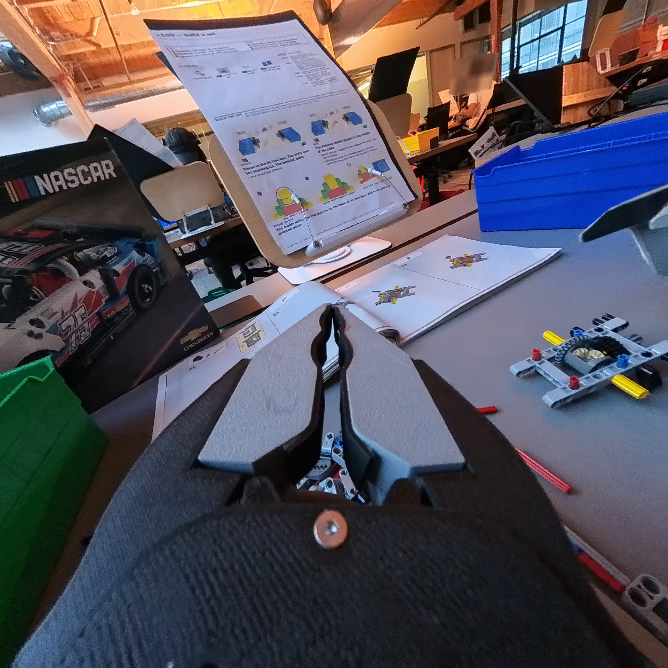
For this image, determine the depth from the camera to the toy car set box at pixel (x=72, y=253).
306mm.
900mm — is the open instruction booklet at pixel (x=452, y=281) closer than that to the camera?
Yes.
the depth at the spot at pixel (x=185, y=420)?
74mm.
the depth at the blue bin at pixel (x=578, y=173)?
371mm.
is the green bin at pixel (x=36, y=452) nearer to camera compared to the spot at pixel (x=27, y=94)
Yes.
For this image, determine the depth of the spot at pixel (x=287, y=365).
93mm.
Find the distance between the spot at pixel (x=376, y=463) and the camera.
68mm.
